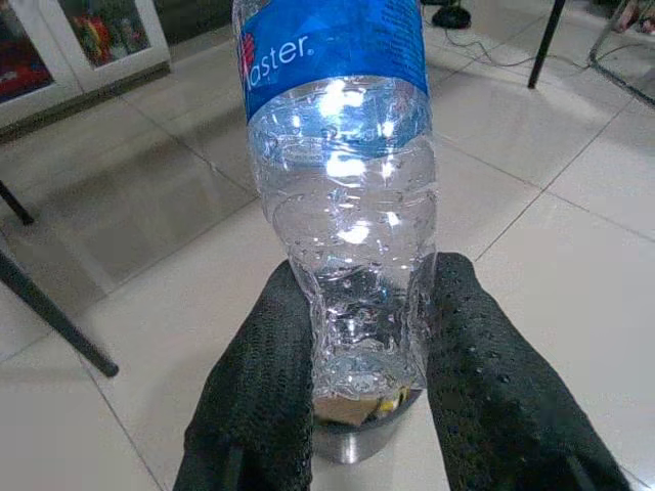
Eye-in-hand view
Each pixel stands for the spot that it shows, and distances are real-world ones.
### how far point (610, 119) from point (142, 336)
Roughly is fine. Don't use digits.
one thousand four hundred forty-four millimetres

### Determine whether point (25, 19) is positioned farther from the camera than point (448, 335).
yes

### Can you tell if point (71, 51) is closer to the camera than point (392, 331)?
no

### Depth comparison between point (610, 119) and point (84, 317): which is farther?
point (610, 119)

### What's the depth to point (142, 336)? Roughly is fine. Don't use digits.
eight hundred sixty-three millimetres

